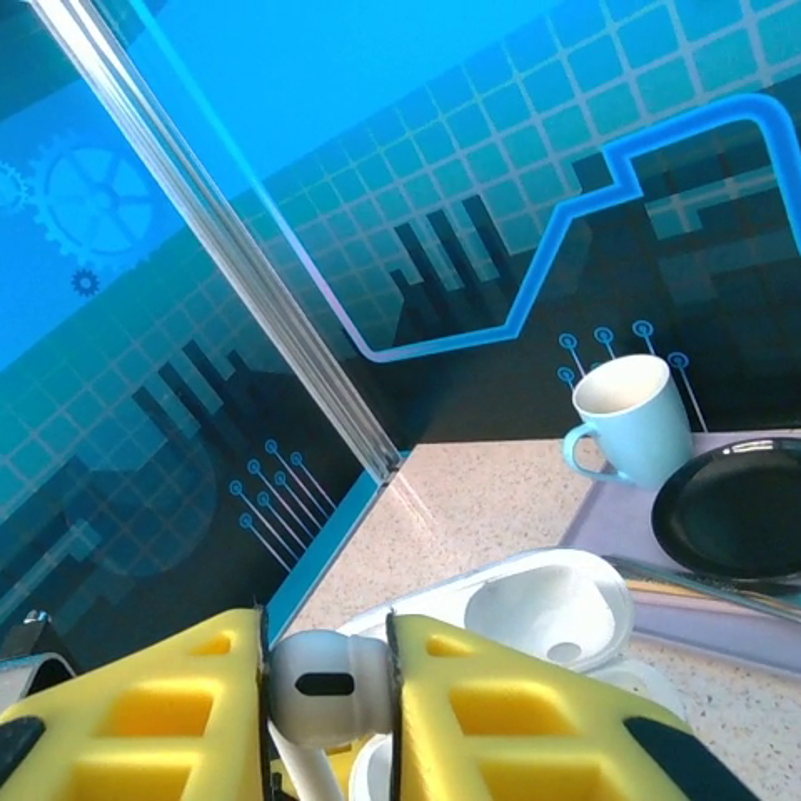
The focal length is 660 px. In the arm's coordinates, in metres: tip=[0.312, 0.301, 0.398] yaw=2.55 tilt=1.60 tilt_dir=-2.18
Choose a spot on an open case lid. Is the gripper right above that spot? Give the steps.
Open case lid: at (544, 609)
Going straight down, the gripper lands at: (330, 649)
Error right in the image ≈ 0.026 m
Error up in the image ≈ 0.020 m
Image right, in the arm's axes = (cos(yaw), sin(yaw)) = (cos(2.55), sin(2.55)) = (-0.830, 0.558)
Image up, in the arm's axes = (-sin(yaw), cos(yaw)) = (-0.558, -0.830)
Move = error right × image right + error up × image up = 0.026 × (-0.830, 0.558) + 0.020 × (-0.558, -0.830) = (-0.033, -0.002) m
New position = tip + move = (0.312, 0.301) + (-0.033, -0.002) = (0.279, 0.299) m
Length of the move = √((-0.033)² + (-0.002)²) = 0.033 m
Lined up (within 0.02 m)? 0.033 ≥ 0.02, so no
